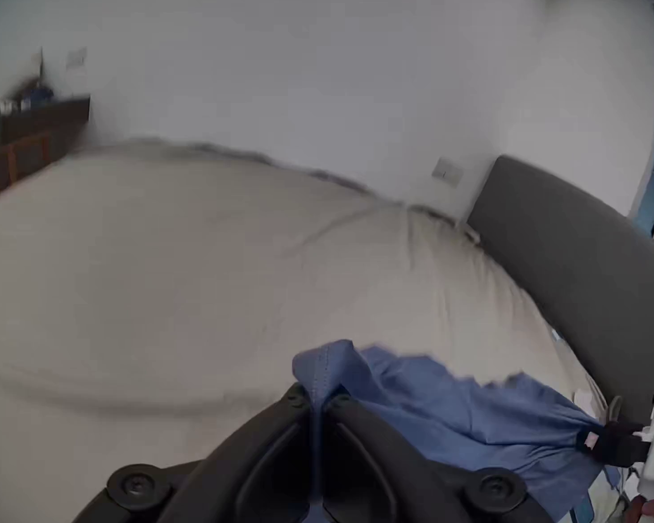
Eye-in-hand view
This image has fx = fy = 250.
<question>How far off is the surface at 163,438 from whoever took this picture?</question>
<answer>The camera sees the surface at 163,438 at a depth of 17.5 centimeters.</answer>
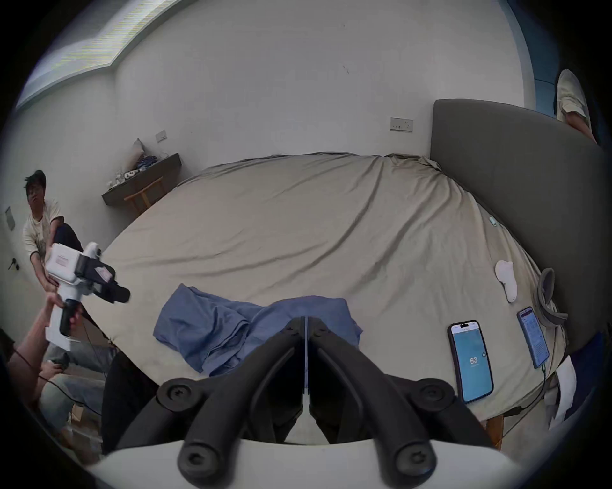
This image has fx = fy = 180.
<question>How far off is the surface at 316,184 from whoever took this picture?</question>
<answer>The camera sees the surface at 316,184 at a depth of 78.9 centimeters.</answer>
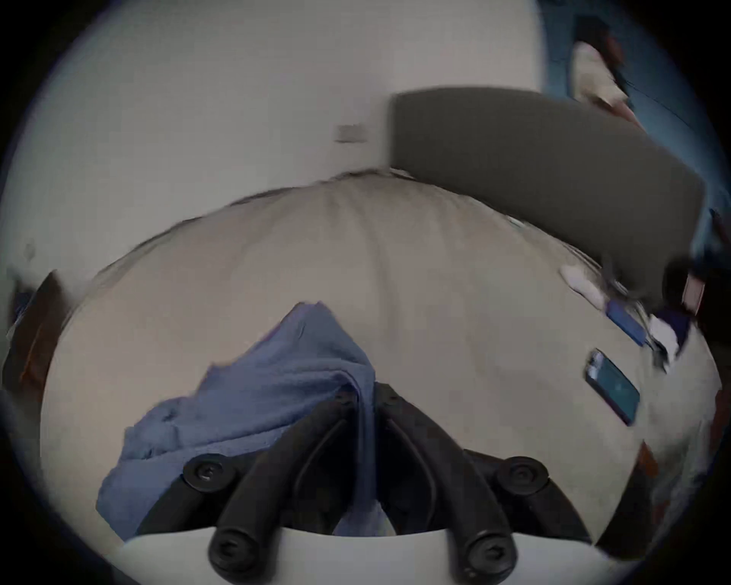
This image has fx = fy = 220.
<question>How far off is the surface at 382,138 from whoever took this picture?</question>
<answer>The camera sees the surface at 382,138 at a depth of 106.3 centimeters.</answer>
